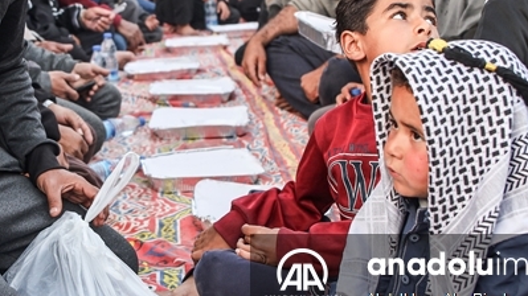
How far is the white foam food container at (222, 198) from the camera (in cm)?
337.7
